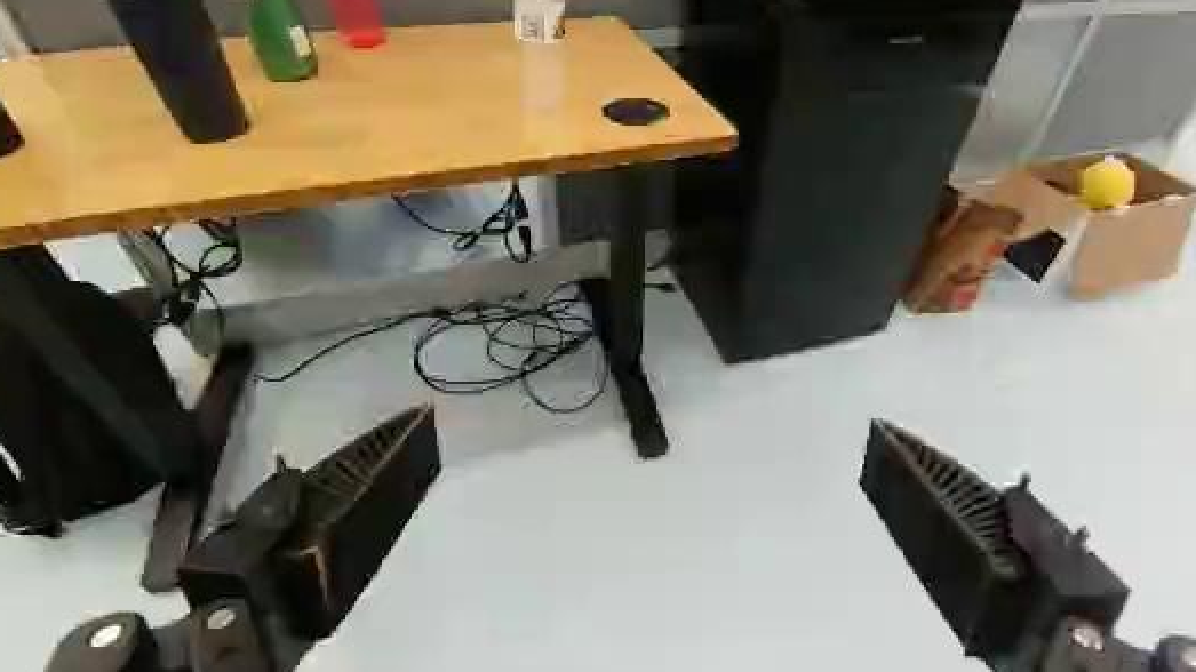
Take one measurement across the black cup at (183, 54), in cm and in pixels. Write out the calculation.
True span ≈ 7.9 cm
Edges: (145, 70), (215, 42)
Span in pixels = sqrt((215 - 145)^2 + (70 - 42)^2) = 75 px
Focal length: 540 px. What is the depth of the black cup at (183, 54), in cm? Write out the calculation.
Depth = focal length * true span / span in pixels = 540 * 7.9 / 75 = 56.9 cm
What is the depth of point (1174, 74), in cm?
194.0
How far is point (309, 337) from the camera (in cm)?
138.2
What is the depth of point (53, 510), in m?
0.93
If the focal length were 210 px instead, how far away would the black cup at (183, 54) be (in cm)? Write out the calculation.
Depth = focal length * true span / span in pixels = 210 * 7.9 / 75 = 22.1 cm
